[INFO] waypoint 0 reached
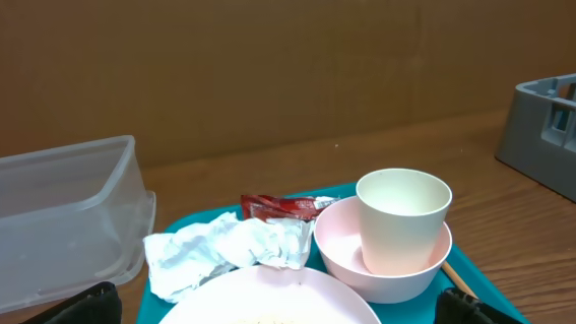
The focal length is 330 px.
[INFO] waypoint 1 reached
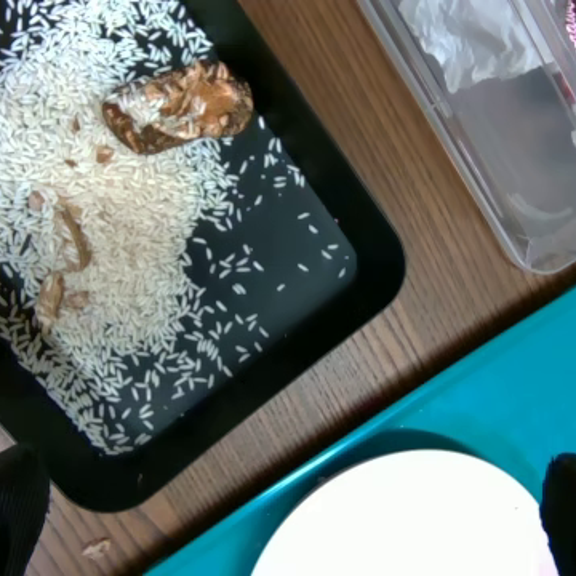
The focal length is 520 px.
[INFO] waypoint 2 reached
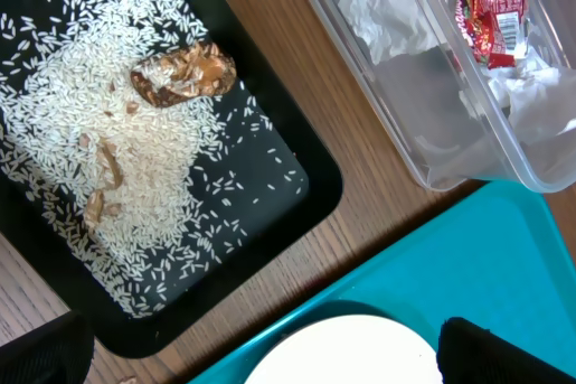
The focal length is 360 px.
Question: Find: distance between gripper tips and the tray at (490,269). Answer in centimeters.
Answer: 30.1 cm

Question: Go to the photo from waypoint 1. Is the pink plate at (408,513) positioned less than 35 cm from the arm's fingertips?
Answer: yes

